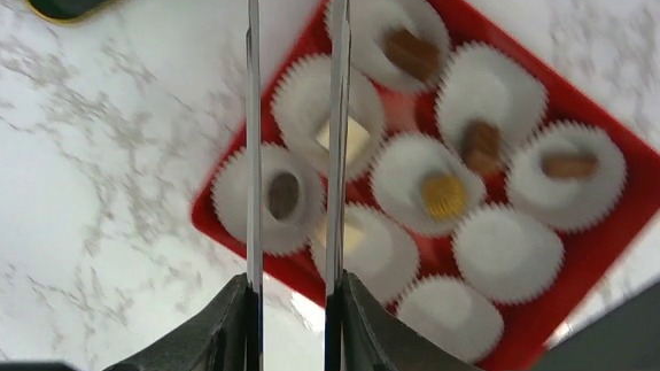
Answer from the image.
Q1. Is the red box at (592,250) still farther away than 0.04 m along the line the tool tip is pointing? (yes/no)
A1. Yes.

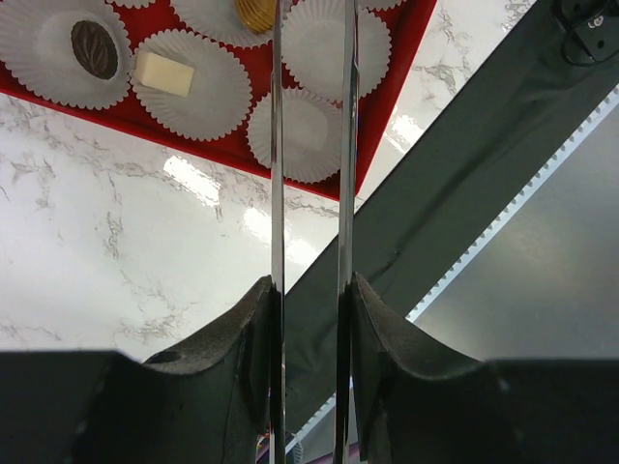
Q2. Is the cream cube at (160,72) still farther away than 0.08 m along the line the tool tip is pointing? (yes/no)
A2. Yes.

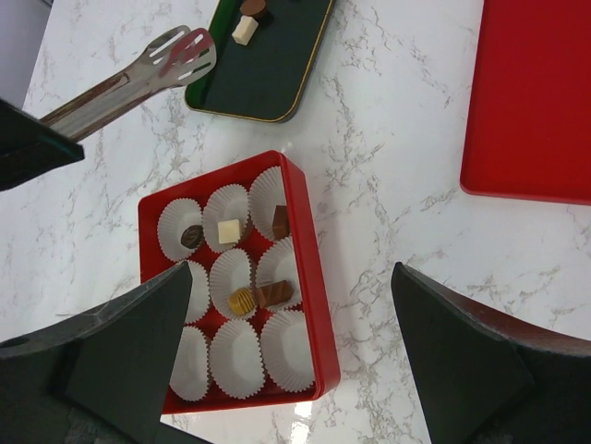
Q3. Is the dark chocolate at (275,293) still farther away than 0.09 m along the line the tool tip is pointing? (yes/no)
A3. Yes.

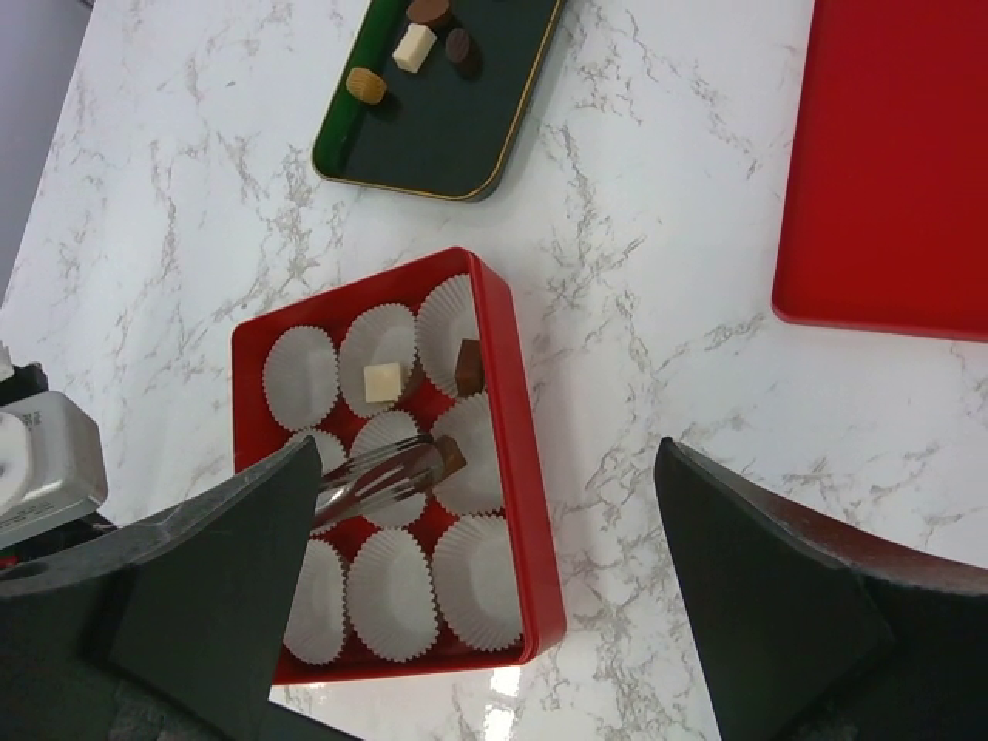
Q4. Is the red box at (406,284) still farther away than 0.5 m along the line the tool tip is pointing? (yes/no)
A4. No.

